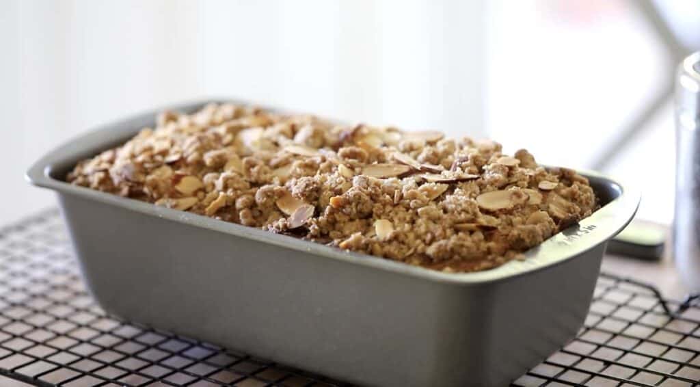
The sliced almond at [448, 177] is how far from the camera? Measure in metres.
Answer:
~0.525 metres
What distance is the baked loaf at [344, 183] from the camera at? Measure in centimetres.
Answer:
~52.7 centimetres
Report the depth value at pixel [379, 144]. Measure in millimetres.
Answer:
~580 millimetres
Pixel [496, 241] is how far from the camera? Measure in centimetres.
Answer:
~49.7 centimetres
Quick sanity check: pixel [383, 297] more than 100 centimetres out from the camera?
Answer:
No
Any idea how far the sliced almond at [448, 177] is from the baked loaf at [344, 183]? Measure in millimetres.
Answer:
~40 millimetres
